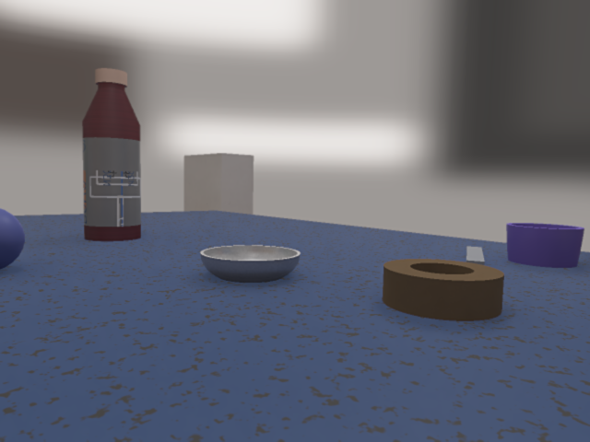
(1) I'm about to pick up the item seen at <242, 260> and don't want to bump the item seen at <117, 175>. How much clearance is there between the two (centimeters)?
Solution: 17.8 cm
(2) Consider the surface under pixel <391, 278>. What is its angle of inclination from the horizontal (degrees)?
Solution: 90 deg
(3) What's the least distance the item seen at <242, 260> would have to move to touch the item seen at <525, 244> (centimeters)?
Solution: 19.1 cm
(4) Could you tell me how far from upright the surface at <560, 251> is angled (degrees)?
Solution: 6 deg
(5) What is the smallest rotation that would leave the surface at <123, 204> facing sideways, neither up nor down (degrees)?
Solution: 0 deg
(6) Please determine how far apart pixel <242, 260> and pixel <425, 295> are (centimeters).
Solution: 10.7 cm
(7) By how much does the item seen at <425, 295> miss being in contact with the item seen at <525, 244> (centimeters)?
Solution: 13.6 cm
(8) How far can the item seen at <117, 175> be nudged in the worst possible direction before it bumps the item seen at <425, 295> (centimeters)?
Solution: 29.9 cm
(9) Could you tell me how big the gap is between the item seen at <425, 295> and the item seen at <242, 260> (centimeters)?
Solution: 6.0 cm
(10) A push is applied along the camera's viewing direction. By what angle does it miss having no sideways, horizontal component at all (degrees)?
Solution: 85 deg
